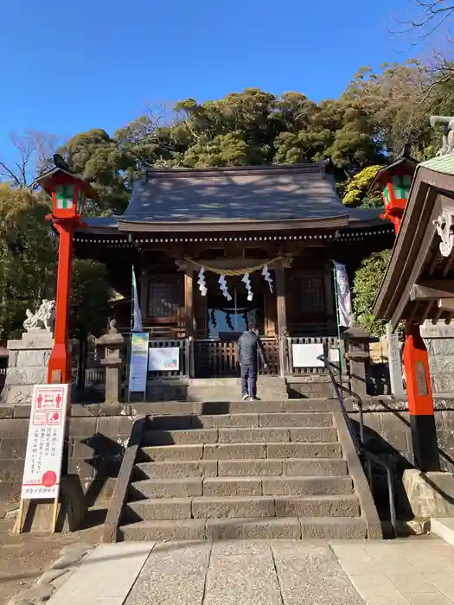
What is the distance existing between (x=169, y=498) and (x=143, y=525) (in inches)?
24.0

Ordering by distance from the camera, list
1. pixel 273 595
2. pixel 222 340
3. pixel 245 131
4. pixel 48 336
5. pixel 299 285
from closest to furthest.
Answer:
pixel 273 595, pixel 48 336, pixel 222 340, pixel 299 285, pixel 245 131

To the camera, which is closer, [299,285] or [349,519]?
[349,519]

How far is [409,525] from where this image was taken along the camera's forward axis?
5.00 metres

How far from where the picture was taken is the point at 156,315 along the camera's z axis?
13203mm

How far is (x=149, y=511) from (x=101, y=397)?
6251 mm

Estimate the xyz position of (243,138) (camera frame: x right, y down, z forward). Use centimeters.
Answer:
(146, -1459, 3738)

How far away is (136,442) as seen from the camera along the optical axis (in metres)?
6.16

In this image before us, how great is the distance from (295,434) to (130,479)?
2551mm

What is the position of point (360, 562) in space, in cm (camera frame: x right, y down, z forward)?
(125, 243, 393)

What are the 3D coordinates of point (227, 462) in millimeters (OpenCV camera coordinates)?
(12, 2229, 5832)

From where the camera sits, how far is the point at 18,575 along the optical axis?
399 cm

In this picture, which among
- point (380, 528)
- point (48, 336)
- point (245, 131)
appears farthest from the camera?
point (245, 131)

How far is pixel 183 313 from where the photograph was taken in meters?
13.1

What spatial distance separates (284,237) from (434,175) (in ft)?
27.4

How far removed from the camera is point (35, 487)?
5.41 m

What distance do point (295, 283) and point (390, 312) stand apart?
7.99 meters

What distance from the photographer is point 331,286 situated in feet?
43.6

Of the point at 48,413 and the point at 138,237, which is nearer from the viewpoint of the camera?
the point at 48,413

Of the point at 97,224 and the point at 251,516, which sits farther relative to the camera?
the point at 97,224

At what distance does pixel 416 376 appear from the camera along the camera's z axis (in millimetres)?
6129

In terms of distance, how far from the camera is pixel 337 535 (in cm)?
466

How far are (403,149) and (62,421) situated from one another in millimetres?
7519
